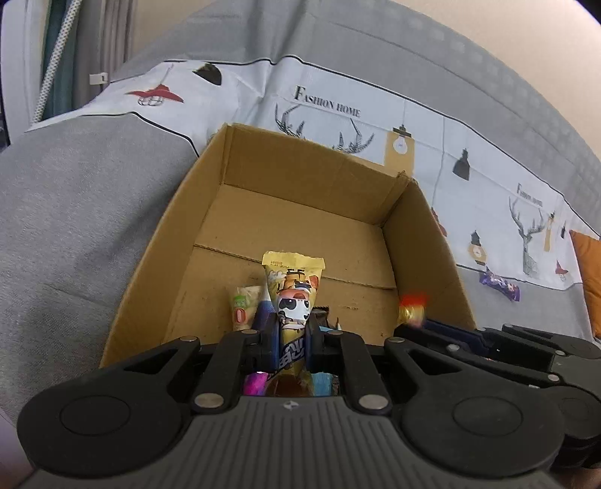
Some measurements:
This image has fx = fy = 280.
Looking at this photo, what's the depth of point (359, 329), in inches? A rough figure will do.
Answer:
12 in
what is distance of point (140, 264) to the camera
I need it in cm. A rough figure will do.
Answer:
16 cm
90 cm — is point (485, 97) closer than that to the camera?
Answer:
yes
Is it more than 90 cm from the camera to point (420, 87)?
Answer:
no
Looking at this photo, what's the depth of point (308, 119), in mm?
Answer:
459 mm
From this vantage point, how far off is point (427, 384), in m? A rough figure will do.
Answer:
0.06 m
